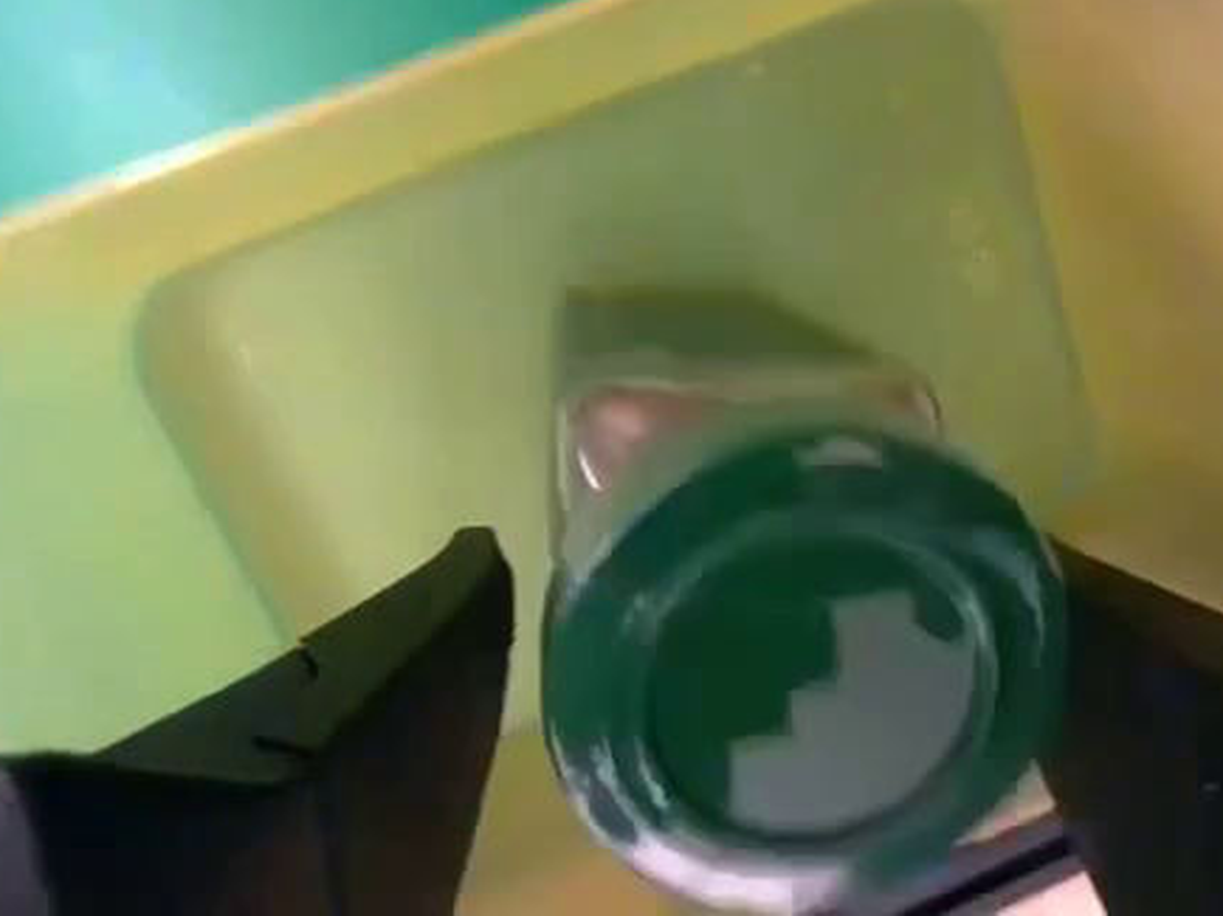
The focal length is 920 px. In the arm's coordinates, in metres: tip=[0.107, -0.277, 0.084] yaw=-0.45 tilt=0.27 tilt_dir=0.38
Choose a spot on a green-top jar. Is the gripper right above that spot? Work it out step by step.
Green-top jar: at (804, 615)
Spot straight below the gripper: (749, 577)
Error right in the image ≈ -0.004 m
Error up in the image ≈ 0.007 m, after correcting for the viewing angle (in raw pixels, the point is below the landing spot)
Image right, in the arm's axes = (cos(yaw), sin(yaw)) = (cos(-0.45), sin(-0.45)) = (0.900, -0.435)
Image up, in the arm's axes = (-sin(yaw), cos(yaw)) = (0.435, 0.900)
Move = error right × image right + error up × image up = -0.004 × (0.900, -0.435) + 0.007 × (0.435, 0.900) = (-0.001, 0.008) m
Target = tip + move = (0.107, -0.277) + (-0.001, 0.008) = (0.106, -0.269) m
Distance to move = √((-0.001)² + 0.008²) = 0.008 m
Lined up (within 0.02 m)? 0.008 < 0.02, so yes
